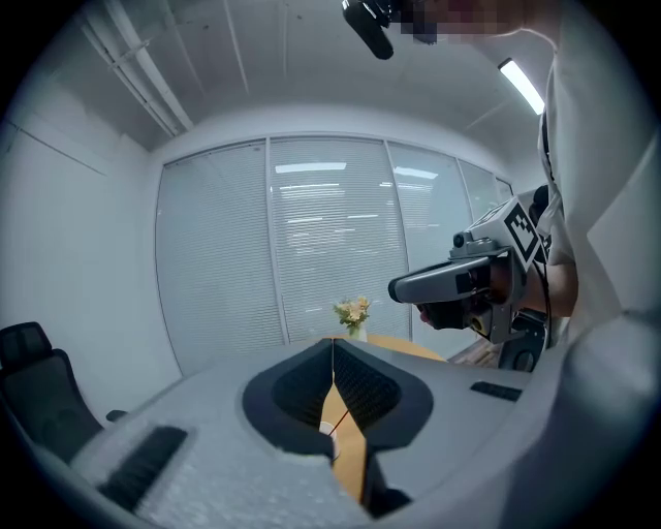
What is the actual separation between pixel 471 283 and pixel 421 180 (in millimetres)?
1762

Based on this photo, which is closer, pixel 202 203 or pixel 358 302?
pixel 358 302

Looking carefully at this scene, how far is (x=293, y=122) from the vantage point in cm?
119.7

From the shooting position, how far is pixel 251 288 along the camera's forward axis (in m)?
1.101

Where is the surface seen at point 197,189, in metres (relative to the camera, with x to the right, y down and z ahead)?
(-1.168, -0.644, 1.054)

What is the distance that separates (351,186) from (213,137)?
1.459 meters

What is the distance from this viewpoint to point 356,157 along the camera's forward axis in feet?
4.209

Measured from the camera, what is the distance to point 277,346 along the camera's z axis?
43.64 inches

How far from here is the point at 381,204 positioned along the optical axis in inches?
50.92

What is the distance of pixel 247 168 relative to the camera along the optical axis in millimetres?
1126

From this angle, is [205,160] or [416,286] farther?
[205,160]

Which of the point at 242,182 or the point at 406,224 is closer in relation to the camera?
the point at 242,182

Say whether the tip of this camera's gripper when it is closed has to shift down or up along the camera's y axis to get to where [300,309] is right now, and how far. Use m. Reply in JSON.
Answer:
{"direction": "down", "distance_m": 0.303}

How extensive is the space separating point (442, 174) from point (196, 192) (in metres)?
2.570

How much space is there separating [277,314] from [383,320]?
2.878ft

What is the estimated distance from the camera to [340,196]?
1.236m

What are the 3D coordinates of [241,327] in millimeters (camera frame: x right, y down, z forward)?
(-700, 505, 1076)

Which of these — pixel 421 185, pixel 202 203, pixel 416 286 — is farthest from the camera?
pixel 421 185

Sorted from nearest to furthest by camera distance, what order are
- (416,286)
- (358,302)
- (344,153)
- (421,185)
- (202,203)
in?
1. (416,286)
2. (358,302)
3. (202,203)
4. (344,153)
5. (421,185)

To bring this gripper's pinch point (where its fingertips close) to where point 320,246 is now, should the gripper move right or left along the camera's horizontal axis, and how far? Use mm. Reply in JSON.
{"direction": "left", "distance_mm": 85}

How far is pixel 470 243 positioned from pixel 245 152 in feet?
5.451

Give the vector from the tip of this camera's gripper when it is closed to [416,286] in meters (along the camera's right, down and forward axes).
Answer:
(0.079, -0.029, 0.035)

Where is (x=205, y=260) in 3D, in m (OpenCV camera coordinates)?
(-1.004, -0.014, 1.053)

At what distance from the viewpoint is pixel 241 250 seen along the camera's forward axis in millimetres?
1100

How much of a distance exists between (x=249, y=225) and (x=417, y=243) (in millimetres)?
1466

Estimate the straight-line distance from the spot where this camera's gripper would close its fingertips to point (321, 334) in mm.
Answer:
1176

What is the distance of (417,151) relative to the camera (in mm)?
1424
